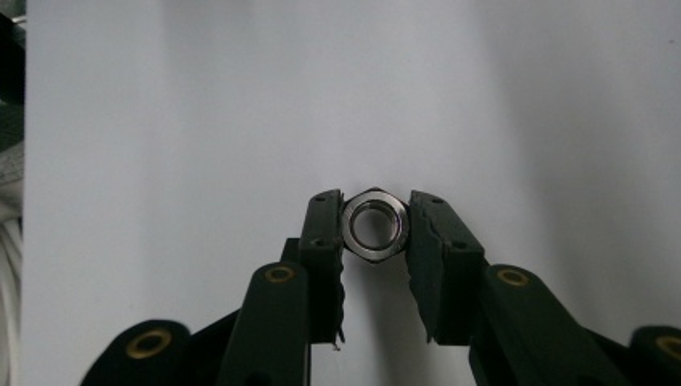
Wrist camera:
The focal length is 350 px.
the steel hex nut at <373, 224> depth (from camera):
105 millimeters.
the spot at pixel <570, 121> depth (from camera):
119 millimeters.
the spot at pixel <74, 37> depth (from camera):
157 millimeters.
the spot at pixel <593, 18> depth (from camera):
126 millimeters.
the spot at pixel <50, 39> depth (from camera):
158 millimeters.
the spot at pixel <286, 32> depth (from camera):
143 millimeters.
